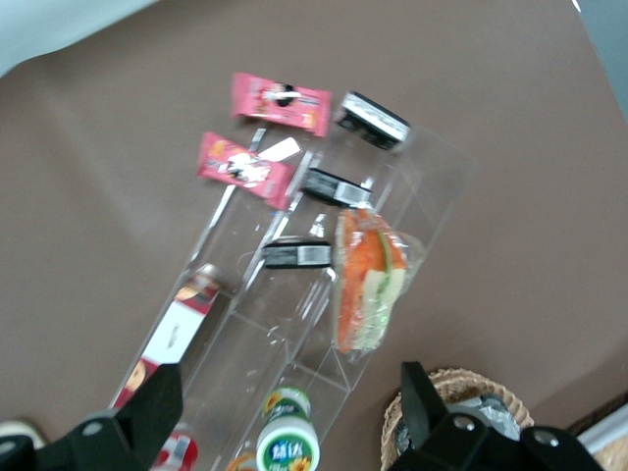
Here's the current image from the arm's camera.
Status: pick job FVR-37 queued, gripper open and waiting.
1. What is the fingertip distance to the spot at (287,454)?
about 22.0 cm
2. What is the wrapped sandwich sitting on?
The wrapped sandwich is on the clear plastic divided tray.
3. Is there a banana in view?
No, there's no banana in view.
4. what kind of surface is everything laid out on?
A plain brownish-grey surface
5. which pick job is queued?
Pick job FVR-37 is queued.
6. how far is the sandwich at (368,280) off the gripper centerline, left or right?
5.0 cm right
